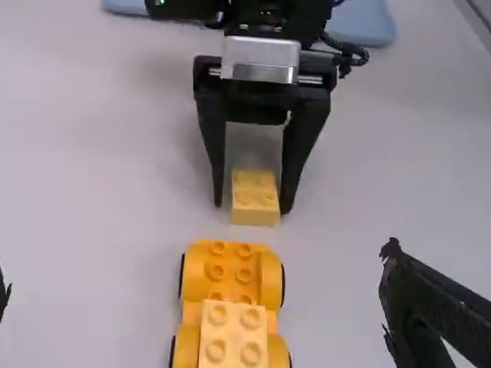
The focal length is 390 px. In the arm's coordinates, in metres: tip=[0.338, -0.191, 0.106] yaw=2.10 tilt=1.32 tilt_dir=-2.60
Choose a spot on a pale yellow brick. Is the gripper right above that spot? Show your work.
Pale yellow brick: pixel (235, 332)
Going straight down, the gripper lands: below the picture
Gap right in the picture ~ 0.018 m
Gap up in the picture ~ 0.028 m
Picture right, in the arm's axes = (cos(yaw), sin(yaw)) = (cos(2.10), sin(2.10)) = (-0.505, 0.863)
Picture up, in the arm's axes = (-sin(yaw), cos(yaw)) = (-0.863, -0.505)
Move = gap right * picture right + gap up * picture up = 0.018 * (-0.505, 0.863) + 0.028 * (-0.863, -0.505) = (-0.033, 0.001) m
New position = tip + move = (0.338, -0.191) + (-0.033, 0.001) = (0.305, -0.190) m
Distance to move = sqrt((-0.033)**2 + 0.001**2) = 0.033 m
Lined up (within 0.02 m)? 0.033 >= 0.02, so no
